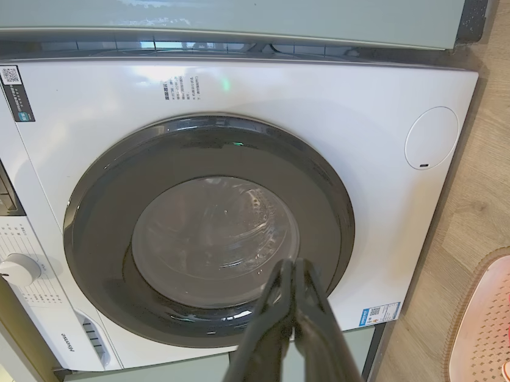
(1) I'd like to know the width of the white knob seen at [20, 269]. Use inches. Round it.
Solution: I'd estimate 2 inches.
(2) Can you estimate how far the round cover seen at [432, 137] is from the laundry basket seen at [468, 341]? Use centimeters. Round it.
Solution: Close to 35 centimeters.
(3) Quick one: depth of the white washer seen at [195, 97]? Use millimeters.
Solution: Maybe 428 millimeters.
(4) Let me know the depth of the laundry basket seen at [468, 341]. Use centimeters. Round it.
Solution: Approximately 46 centimeters.
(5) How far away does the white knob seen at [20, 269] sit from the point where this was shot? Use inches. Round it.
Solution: Maybe 19 inches.
